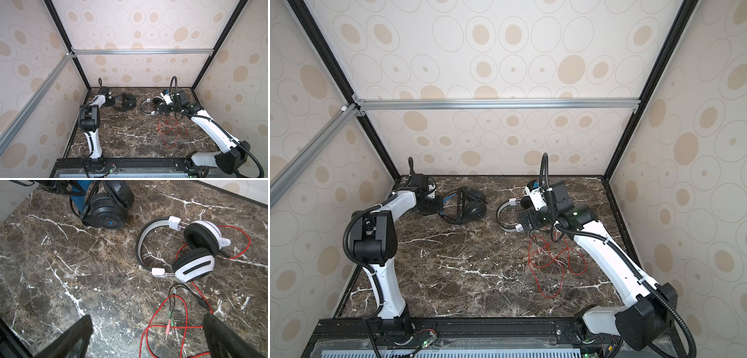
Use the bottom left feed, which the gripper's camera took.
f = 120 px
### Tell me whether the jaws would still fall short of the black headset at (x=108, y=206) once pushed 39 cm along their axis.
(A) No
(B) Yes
(A)

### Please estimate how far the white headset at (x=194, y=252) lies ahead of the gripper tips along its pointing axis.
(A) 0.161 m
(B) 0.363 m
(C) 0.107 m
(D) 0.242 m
(A)

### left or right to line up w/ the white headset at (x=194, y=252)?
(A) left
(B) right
(B)

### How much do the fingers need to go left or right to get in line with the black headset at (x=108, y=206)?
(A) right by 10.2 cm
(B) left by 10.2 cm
(B)

